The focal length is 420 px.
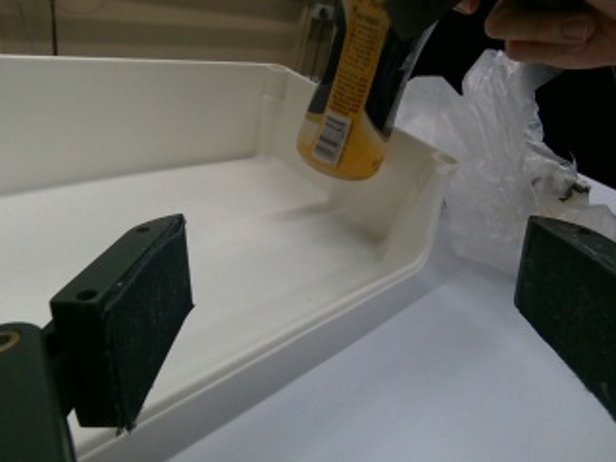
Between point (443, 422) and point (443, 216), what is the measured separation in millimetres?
208

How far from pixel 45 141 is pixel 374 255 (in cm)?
23.0

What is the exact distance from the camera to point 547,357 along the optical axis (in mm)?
254

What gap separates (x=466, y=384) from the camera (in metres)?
0.225

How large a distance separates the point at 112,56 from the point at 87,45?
90 millimetres

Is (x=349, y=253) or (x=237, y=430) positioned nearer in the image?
(x=237, y=430)

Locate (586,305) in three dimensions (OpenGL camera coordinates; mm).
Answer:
(54, -14, -80)

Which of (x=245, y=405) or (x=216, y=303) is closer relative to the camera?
(x=245, y=405)

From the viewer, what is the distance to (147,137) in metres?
0.312

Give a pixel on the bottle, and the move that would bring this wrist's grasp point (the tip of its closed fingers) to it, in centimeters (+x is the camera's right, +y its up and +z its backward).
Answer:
(351,95), offset (1.4, 8.2, -13.3)

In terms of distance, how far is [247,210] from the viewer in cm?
31.1

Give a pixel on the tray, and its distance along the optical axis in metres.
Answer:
(97, 124), 0.284 metres

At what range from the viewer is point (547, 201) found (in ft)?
1.094

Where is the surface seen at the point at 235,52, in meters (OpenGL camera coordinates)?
(-0.310, 0.766, -1.795)

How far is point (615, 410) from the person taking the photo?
7.3 cm

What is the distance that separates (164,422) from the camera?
0.565 ft

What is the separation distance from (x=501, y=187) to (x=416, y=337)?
0.447ft

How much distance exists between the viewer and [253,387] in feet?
0.637

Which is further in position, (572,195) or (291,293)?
(572,195)
